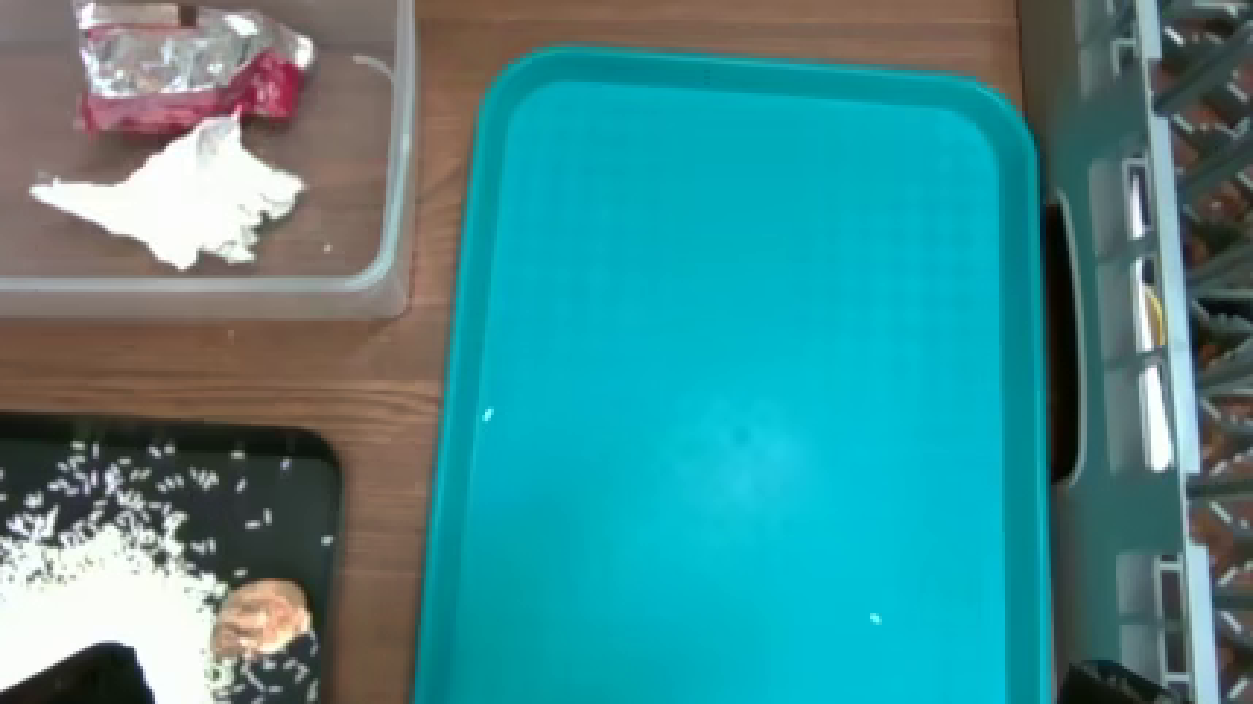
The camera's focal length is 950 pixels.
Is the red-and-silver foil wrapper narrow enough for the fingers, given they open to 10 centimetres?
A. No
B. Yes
B.
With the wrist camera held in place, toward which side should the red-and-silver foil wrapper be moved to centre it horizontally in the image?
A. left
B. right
B.
